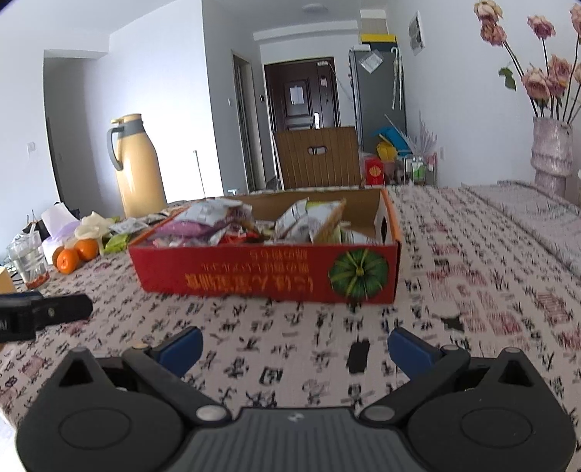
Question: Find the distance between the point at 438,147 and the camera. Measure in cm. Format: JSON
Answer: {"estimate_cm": 184.7}

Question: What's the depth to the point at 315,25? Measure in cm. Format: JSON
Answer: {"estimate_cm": 368.8}

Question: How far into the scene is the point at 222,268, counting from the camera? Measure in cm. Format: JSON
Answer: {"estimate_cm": 30.5}

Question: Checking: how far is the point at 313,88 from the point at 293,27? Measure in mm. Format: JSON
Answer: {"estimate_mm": 1162}

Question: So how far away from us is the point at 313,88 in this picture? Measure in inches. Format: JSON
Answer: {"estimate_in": 173.7}

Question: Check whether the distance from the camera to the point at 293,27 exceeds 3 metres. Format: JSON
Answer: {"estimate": true}

